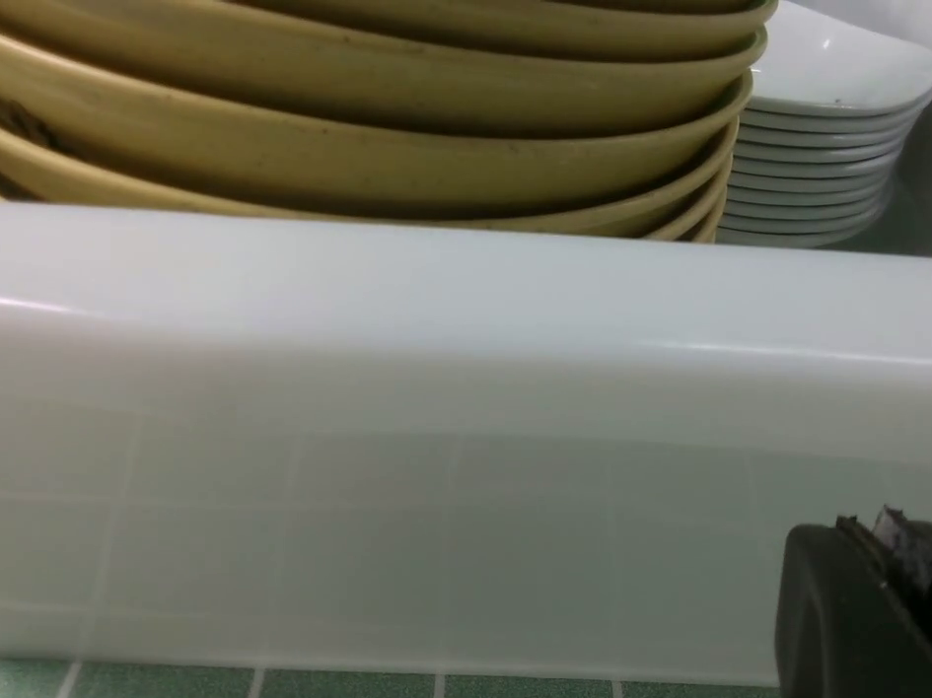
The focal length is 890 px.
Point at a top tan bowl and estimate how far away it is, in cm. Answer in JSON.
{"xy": [259, 57], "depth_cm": 15.0}
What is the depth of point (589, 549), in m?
0.172
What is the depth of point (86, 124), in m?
0.166
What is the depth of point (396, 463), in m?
0.148
